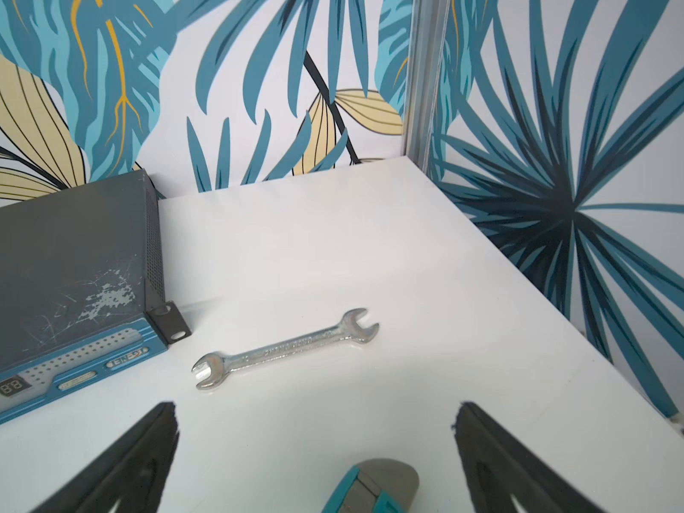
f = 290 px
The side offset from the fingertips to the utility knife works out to three centimetres to the right.
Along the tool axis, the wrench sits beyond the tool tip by twelve centimetres.
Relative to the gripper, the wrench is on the left.
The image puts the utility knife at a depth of fifteen centimetres.
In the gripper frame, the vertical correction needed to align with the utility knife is nine centimetres down.
